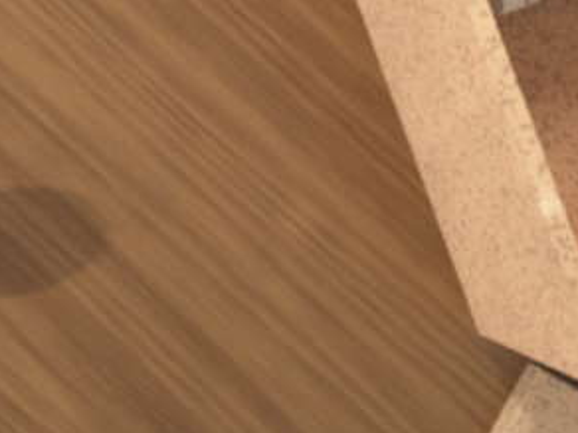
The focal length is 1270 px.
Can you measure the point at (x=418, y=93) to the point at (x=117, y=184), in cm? Around 19.7 centimeters, point to point.
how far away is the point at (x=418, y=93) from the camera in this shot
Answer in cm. The camera is 75.1 centimeters from the point at (x=418, y=93).
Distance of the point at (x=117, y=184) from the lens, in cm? Looks like 80.0 centimeters.
